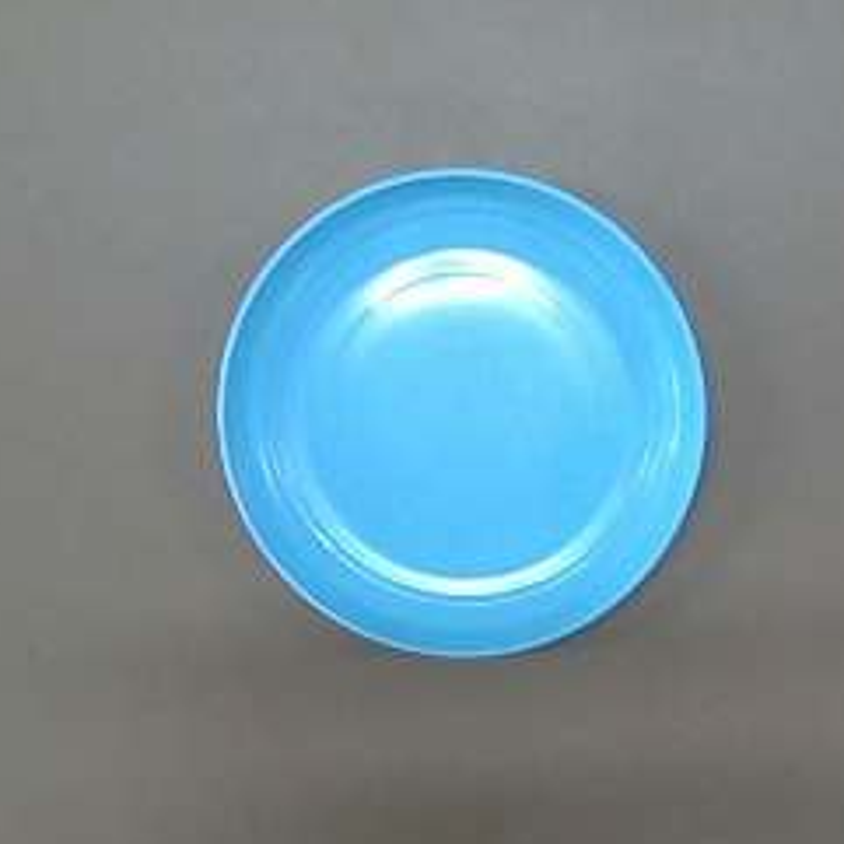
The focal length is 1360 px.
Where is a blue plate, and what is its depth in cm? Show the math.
Pixel: (460, 393)
Opposite edges: (246, 522), (678, 306)
Span in pixels = √((678 − 246)² + (522 − 306)²) = 483 px
Real span ≈ 19.6 cm
Depth = focal length × real span / span in pixels = 1360 × 19.6 / 483 = 55.2 cm
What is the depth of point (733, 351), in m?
0.57
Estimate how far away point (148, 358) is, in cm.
57.2
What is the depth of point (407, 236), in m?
0.55
